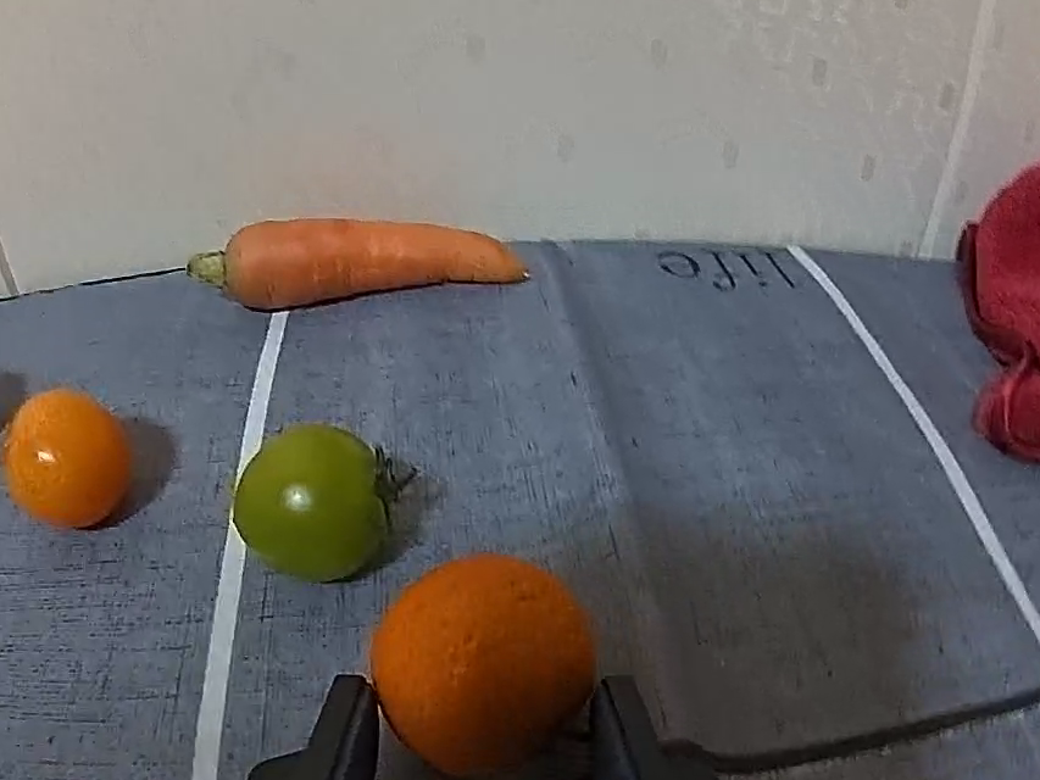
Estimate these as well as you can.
Operator: If the camera faces along -z, as in OpenGL, which would have the larger z coordinate, the carrot at pixel x=290, y=263 or the green tomato at pixel x=311, y=511?
Robot: the green tomato
Operator: To move the green tomato at pixel x=311, y=511 farther from the middle of the picture, which way would it have to go, right or left?
Robot: left
Operator: If I crop a thin strip at a time from the left side, which of the green tomato at pixel x=311, y=511 or the orange at pixel x=480, y=659 stays in the picture longer?
Robot: the orange
Operator: If the column index for the orange at pixel x=480, y=659 were accidentally copied from the carrot at pixel x=290, y=263, would it be too small or too large, with columns numbered left to right?
Robot: too small
Operator: If you ran a tape measure from the lens to each object, which of the carrot at pixel x=290, y=263 or the orange at pixel x=480, y=659 would give the larger reading?
Robot: the carrot
